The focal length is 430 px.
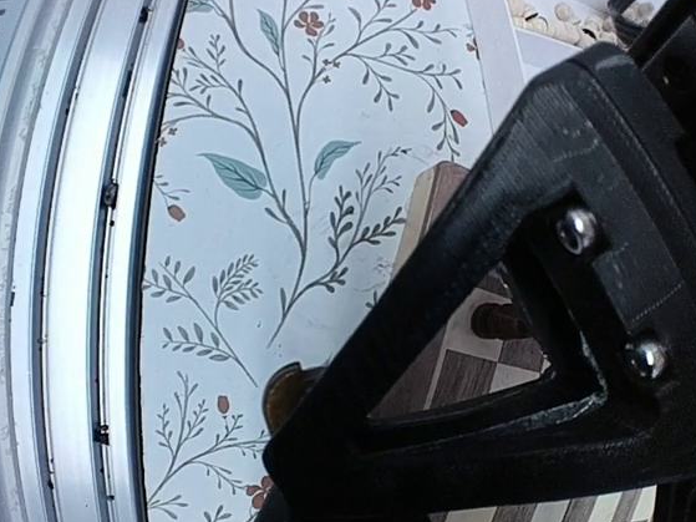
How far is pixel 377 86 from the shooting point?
209mm

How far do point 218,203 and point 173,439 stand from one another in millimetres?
108

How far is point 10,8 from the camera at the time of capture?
0.150m

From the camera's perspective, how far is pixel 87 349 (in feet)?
0.524

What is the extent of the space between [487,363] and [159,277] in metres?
0.153

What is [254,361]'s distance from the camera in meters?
0.182

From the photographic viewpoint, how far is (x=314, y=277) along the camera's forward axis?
0.192 m

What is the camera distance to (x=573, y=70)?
0.138ft

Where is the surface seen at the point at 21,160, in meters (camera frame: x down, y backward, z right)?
(-0.047, -0.153, -0.151)

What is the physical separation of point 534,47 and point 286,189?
174 mm

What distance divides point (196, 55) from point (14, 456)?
214 millimetres

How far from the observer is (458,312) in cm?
18.4

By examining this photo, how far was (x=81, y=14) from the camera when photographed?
16.3cm

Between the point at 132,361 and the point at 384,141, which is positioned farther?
the point at 384,141

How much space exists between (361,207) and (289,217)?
0.035 meters

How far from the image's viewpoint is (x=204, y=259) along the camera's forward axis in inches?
7.02

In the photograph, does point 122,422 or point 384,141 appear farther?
point 384,141

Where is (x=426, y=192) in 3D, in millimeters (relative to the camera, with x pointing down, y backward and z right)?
(-32, -196, 37)

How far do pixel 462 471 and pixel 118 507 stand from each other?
0.596ft

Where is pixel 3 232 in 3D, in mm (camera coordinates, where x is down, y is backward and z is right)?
(-13, -149, -157)
